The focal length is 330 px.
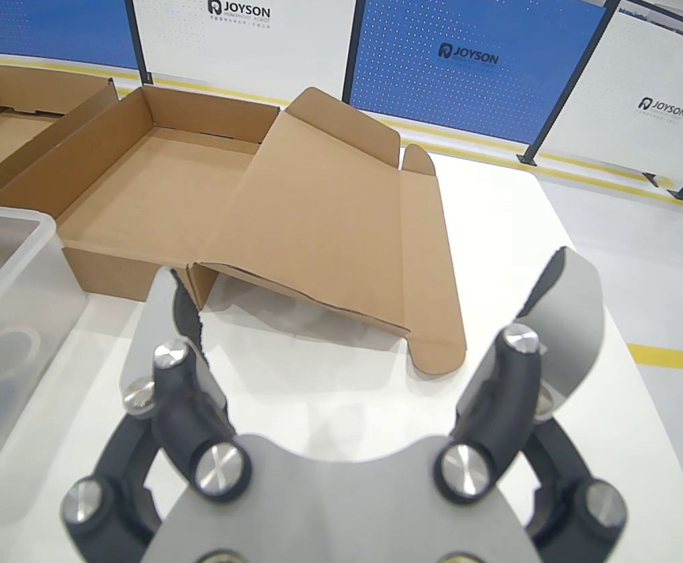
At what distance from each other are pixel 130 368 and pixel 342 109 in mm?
472

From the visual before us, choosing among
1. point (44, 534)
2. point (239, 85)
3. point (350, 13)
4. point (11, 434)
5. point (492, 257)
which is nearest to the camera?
point (44, 534)

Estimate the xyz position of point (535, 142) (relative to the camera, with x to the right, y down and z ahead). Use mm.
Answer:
(1475, -1052, 2302)

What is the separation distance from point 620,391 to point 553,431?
340 millimetres

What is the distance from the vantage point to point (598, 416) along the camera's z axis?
0.300 m

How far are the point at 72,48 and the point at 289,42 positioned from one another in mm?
1651

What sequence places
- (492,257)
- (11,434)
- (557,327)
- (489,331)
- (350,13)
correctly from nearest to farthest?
(557,327), (11,434), (489,331), (492,257), (350,13)

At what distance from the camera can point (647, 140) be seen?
6.985ft

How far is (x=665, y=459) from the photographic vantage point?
28.1 centimetres

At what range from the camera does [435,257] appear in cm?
39.9

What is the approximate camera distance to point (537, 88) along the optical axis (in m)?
2.024

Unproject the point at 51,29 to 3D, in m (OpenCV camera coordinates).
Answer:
(-2.107, -1.803, 2.031)

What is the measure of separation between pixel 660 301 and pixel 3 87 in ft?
7.858

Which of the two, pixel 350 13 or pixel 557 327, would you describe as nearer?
pixel 557 327

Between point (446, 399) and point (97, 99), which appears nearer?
point (446, 399)

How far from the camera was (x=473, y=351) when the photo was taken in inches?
12.88

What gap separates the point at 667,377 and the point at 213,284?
1748 millimetres

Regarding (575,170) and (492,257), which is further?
(575,170)

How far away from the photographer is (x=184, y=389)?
0.078m

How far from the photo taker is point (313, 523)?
56 mm

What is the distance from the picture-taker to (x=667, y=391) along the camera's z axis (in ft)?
3.920

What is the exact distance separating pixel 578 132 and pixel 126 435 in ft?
9.816

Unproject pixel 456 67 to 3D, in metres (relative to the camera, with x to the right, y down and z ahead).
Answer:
(0.777, -1.441, 2.014)
